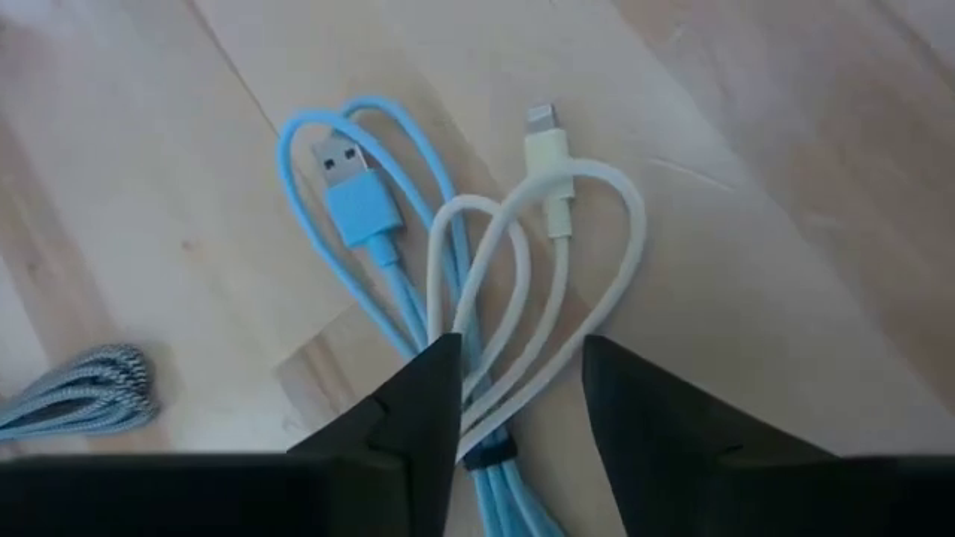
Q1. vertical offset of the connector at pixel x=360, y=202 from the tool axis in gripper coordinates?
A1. up 1.1 in

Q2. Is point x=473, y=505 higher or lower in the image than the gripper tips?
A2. lower

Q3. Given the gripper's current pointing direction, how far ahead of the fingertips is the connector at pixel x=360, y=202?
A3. 0.9 in

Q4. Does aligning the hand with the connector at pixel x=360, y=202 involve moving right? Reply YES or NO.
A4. NO

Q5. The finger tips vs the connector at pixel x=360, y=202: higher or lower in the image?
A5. lower

